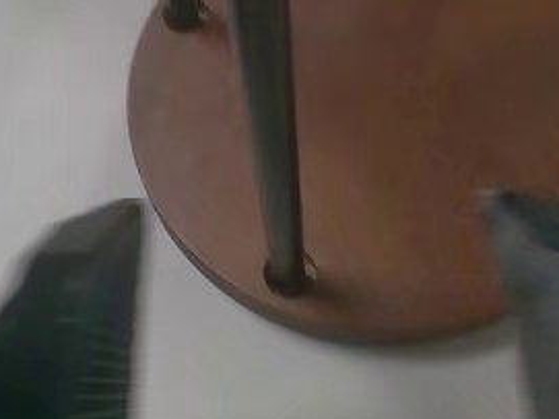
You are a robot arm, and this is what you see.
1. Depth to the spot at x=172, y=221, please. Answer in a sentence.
Seen from the camera, the spot at x=172, y=221 lies at a depth of 16.2 centimetres.
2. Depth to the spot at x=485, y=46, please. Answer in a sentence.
Seen from the camera, the spot at x=485, y=46 lies at a depth of 17.5 centimetres.
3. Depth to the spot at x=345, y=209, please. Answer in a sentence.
Seen from the camera, the spot at x=345, y=209 lies at a depth of 16.0 centimetres.
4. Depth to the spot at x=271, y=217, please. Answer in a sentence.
Seen from the camera, the spot at x=271, y=217 lies at a depth of 12.6 centimetres.
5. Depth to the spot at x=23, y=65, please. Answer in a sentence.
Seen from the camera, the spot at x=23, y=65 lies at a depth of 18.9 centimetres.
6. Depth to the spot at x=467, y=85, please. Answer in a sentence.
Seen from the camera, the spot at x=467, y=85 lies at a depth of 17.1 centimetres.
